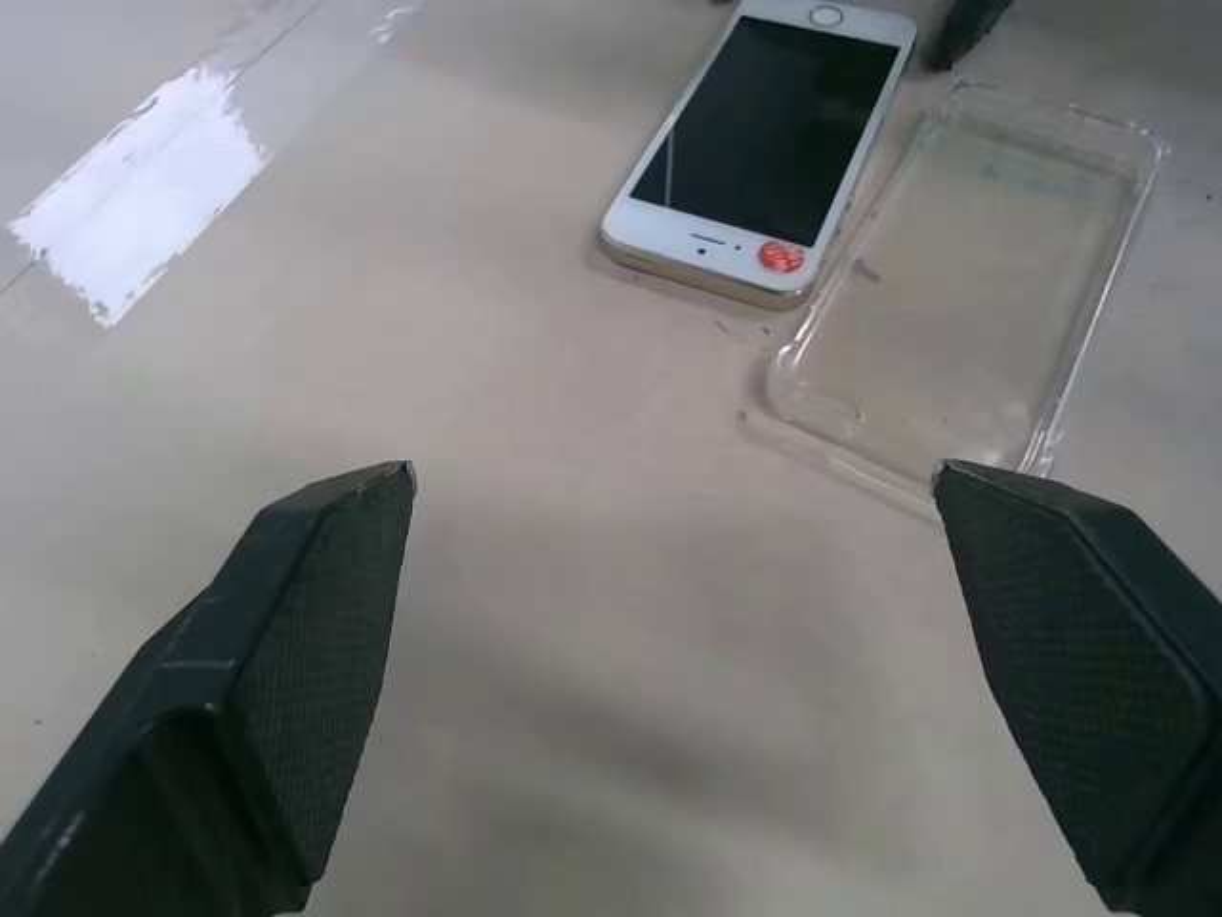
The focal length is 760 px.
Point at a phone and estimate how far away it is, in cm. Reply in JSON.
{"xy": [758, 149], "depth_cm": 19.5}
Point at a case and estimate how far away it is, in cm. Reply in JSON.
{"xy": [974, 287], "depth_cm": 17.3}
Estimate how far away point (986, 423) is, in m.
0.15
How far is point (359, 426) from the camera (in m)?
0.16
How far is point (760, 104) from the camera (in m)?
0.20
